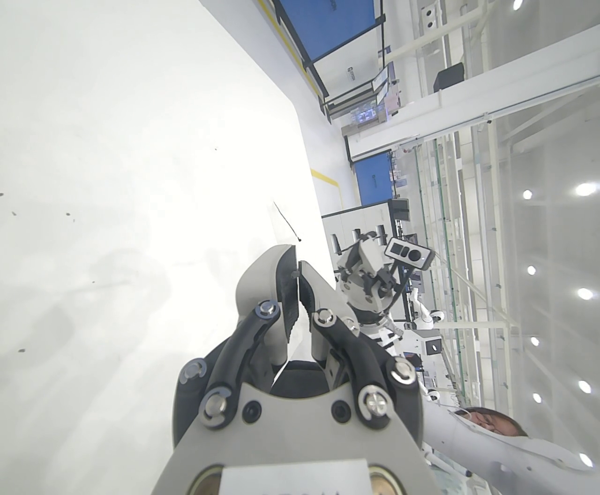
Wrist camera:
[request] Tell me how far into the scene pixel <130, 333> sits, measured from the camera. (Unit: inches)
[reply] 6.8 in.
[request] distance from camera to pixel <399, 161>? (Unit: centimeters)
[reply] 437.9 cm.
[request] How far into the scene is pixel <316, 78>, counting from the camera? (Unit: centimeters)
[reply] 271.3 cm.
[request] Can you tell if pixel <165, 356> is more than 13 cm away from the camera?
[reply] Yes.
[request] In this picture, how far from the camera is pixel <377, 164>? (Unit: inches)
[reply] 155.6 in.
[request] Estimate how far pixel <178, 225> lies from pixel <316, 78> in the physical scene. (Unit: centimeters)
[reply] 343.7 cm.
